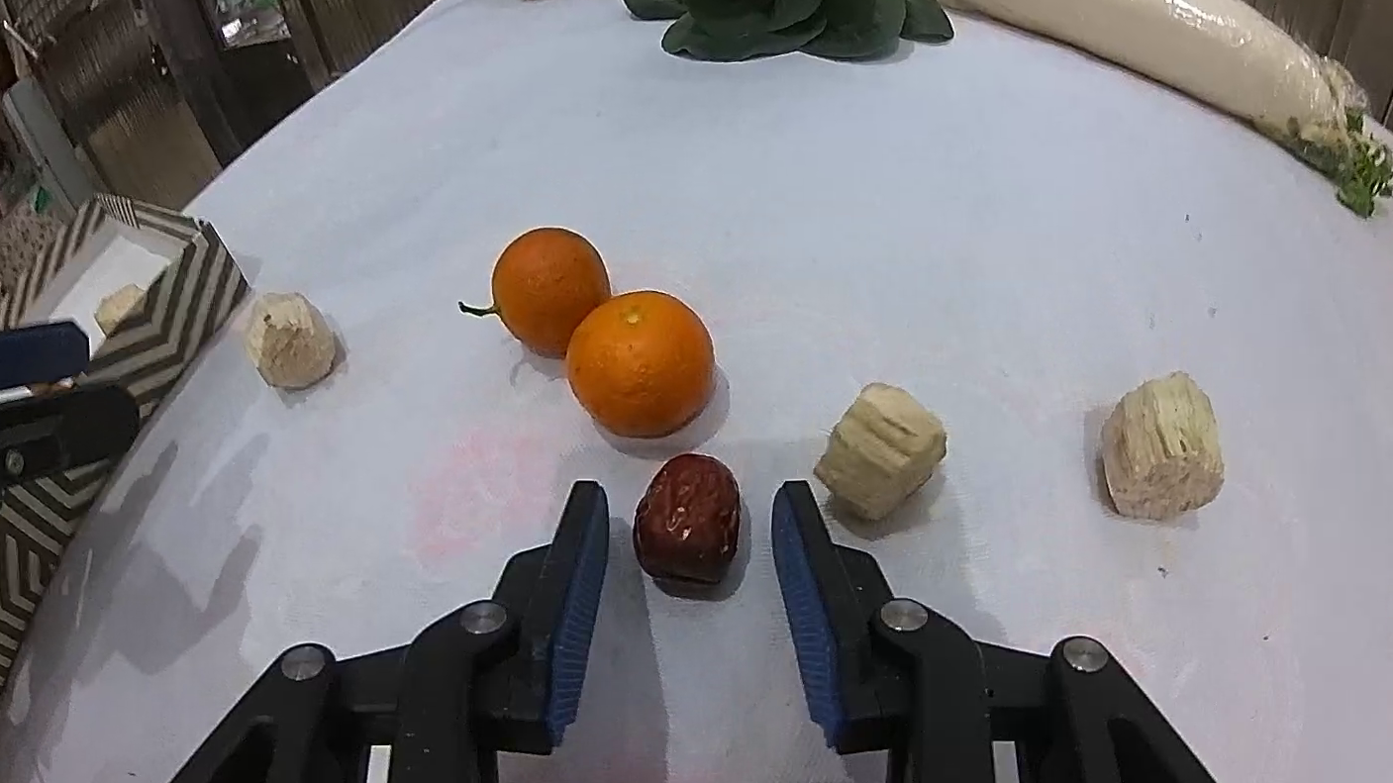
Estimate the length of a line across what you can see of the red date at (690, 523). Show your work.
Real span ≈ 2.1 cm
Edges: (634, 519), (741, 528)
Apparent span = √((741 − 634)² + (528 − 519)²) = 107 px
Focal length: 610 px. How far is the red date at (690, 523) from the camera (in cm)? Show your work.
Depth = focal length × real span ÷ apparent span = 610 × 2.1 ÷ 107 = 12.0 cm
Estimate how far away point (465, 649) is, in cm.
7.0
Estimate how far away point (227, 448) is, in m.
0.157
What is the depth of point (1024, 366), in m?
0.145
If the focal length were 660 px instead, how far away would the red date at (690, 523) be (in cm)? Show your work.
Depth = focal length × real span ÷ apparent span = 660 × 2.1 ÷ 107 = 13.0 cm
